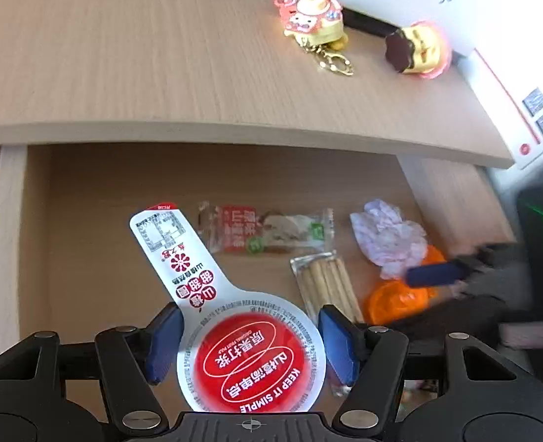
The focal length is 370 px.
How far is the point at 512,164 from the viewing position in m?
0.359

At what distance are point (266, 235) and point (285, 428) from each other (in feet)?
0.930

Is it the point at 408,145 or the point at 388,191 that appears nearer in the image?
the point at 408,145

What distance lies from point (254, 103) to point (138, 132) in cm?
8.5

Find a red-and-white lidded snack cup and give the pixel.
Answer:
(249, 366)

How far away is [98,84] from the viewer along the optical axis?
0.205 metres

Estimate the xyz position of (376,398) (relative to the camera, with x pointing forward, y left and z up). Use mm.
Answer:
(68, -22, -37)

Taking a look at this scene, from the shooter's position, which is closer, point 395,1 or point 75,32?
point 75,32

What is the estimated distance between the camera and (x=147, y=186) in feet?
1.063

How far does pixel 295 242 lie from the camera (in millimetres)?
350

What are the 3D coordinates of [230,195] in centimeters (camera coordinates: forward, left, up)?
(35.0, 3.9, 2.5)

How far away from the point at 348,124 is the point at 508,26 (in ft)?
0.838

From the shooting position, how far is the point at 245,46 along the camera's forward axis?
0.280 metres

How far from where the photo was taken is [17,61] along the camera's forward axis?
0.619 ft

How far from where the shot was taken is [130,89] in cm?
21.3

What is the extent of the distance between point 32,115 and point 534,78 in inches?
17.50

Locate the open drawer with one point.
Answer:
[4,243]

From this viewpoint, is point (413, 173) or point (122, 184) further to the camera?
point (413, 173)

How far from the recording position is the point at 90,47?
21.7 cm
